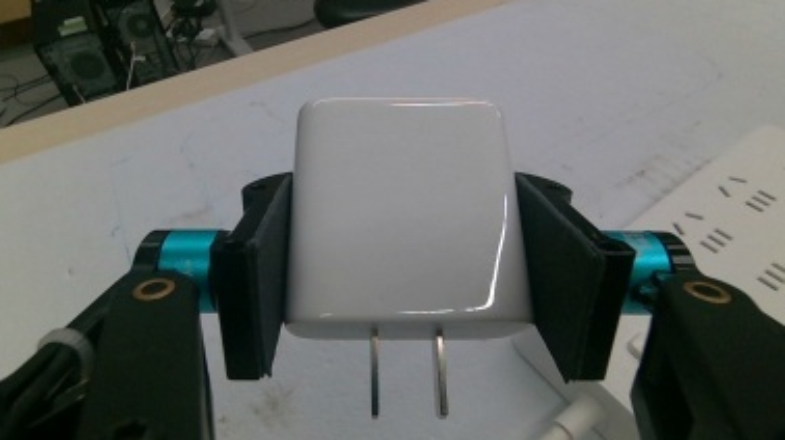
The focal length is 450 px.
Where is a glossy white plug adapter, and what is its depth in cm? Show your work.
Position in the image: (408, 266)
Edge pixels: (291, 220), (518, 220)
Apparent size = 518 - 291 = 227 px
Actual size ≈ 4.1 cm
Distance from the camera = focal length * actual size / apparent size = 450 * 4.1 / 227 = 8.1 cm
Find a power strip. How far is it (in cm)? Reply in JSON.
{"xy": [729, 210], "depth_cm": 22.6}
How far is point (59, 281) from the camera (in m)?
0.257
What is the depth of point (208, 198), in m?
0.297
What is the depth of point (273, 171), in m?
0.310
